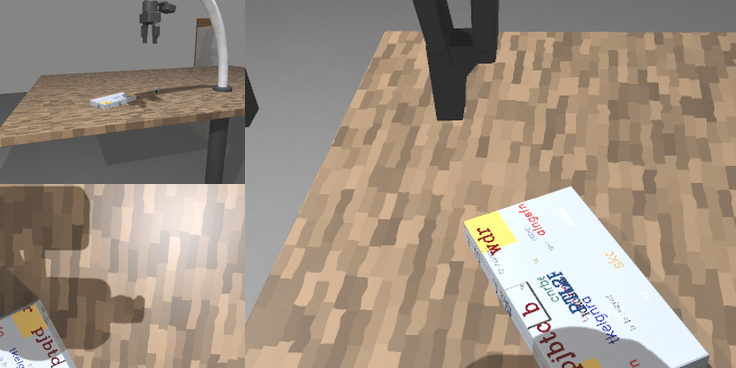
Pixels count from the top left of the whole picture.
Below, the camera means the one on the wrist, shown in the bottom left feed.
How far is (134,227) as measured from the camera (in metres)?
0.347

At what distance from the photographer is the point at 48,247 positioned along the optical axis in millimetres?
352

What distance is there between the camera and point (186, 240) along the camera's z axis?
34.8cm

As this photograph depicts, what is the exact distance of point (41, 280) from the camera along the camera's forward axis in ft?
1.174

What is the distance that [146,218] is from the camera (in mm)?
346

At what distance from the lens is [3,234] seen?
352 millimetres

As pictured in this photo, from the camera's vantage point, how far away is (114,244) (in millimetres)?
350

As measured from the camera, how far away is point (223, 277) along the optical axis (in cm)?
35.2
